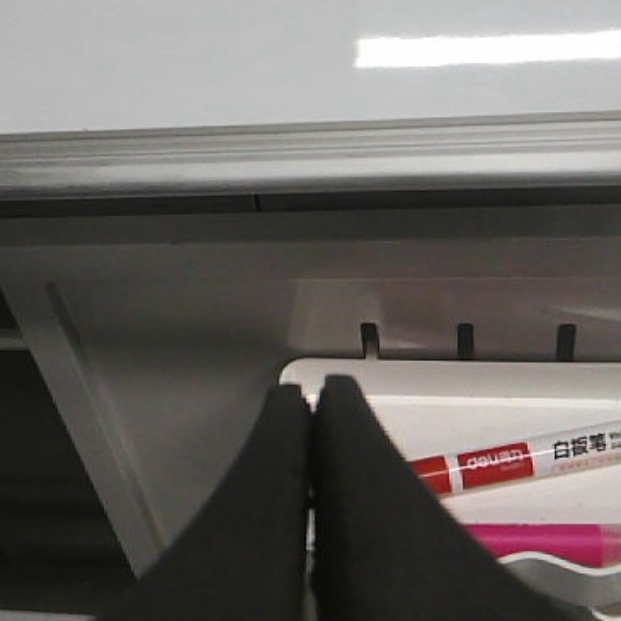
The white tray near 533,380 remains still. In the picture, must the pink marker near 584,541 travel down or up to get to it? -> Up
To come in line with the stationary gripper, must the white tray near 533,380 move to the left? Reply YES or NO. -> YES
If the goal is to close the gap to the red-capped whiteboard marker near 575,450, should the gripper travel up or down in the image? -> Down
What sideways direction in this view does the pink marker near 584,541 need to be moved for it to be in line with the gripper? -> Left
